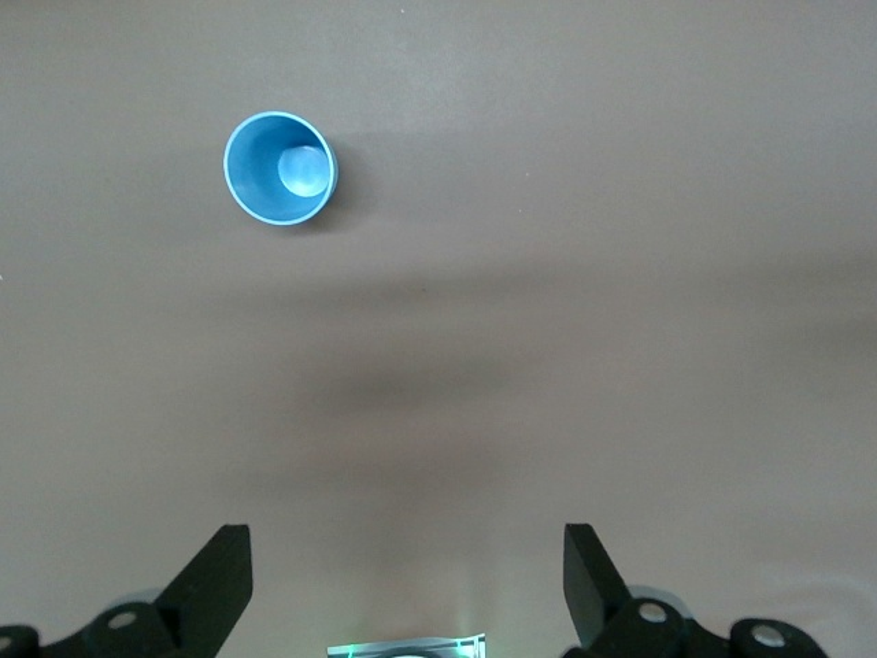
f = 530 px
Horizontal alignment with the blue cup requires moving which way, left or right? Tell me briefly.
Left, that's it.
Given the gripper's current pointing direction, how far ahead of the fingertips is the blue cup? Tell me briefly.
Close to 0.325 metres.
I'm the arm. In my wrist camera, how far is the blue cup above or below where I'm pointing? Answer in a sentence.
Nudge it 0.186 metres up.
